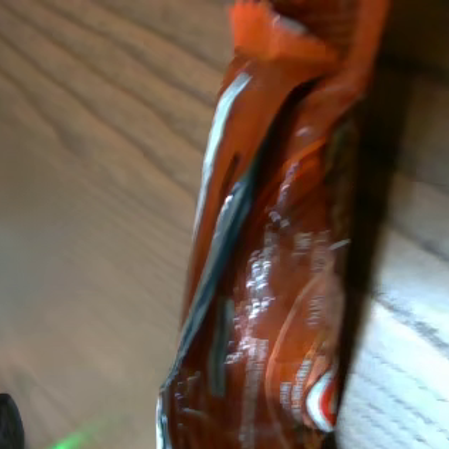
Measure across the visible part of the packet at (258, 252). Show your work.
True size ≈ 3.1 cm
Edges: (193, 245), (342, 263)
Size in the image = √((342 − 193)² + (263 − 245)²) = 150 px
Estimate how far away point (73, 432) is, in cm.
29.4
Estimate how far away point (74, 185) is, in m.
0.185
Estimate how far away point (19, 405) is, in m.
0.371
